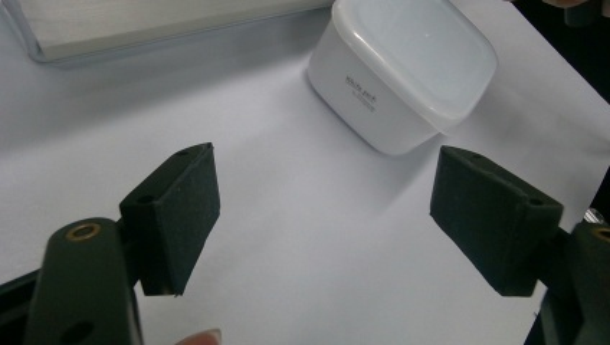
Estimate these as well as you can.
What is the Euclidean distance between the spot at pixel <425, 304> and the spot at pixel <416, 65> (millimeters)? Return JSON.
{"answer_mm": 155}
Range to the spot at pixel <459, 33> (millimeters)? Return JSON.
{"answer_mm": 237}
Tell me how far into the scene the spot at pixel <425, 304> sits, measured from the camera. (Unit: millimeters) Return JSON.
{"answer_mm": 204}
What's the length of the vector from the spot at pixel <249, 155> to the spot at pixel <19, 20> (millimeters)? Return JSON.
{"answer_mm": 138}
